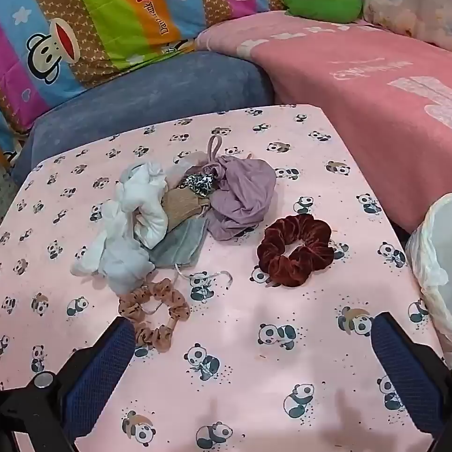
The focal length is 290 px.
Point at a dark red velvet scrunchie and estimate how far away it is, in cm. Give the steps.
Pixel: (294, 250)
Edges: (262, 271), (328, 225)
Size in the image = √((328 − 262)² + (271 − 225)²) = 80 px
Physical size ≈ 8.7 cm
Depth = focal length × physical size / size in the image = 290 × 8.7 / 80 = 31.5 cm
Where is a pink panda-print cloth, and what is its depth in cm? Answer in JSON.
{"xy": [248, 396], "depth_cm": 22.2}
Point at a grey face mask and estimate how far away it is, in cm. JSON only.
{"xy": [180, 246], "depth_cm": 32.0}
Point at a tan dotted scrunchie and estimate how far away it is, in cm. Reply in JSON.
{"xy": [156, 311], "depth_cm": 28.2}
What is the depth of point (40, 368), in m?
0.239
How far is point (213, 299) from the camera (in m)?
0.285
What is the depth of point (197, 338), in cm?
26.0
